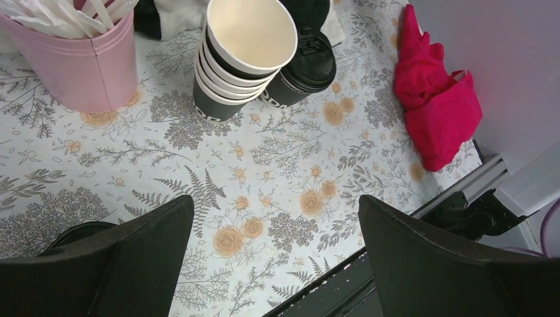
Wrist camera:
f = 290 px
[request] Which is closer, the takeout coffee near (305,63) or the pink holder near (86,63), to the gripper fingertips?
[reply] the pink holder
